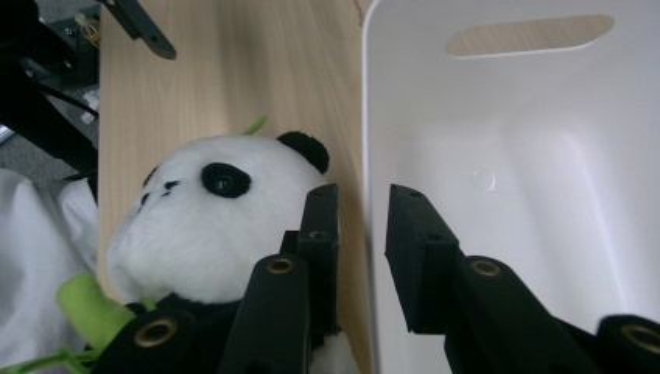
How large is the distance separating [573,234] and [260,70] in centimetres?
28.5

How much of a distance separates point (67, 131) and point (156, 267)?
1.410 feet

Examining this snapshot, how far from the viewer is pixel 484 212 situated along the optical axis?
0.805ft

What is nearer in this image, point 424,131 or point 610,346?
point 610,346

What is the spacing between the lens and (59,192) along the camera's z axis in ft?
1.290

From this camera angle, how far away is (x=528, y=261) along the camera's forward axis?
0.234 meters

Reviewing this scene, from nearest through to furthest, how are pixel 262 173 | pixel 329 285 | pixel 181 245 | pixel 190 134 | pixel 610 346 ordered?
pixel 610 346, pixel 329 285, pixel 181 245, pixel 262 173, pixel 190 134

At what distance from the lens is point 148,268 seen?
0.159 metres

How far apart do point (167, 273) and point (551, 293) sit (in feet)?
0.785

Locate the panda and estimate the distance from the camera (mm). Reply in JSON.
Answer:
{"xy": [210, 226], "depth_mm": 162}

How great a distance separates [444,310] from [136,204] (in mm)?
183

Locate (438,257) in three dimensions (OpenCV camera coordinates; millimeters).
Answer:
(24, 15, 74)

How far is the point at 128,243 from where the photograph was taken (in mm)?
163

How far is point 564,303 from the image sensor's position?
22.5cm

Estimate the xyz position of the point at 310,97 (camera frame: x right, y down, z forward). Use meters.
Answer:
(-0.016, -0.081, 0.301)

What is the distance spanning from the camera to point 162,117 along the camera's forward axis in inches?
12.22

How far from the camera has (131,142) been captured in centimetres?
30.6

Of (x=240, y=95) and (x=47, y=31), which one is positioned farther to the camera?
(x=47, y=31)
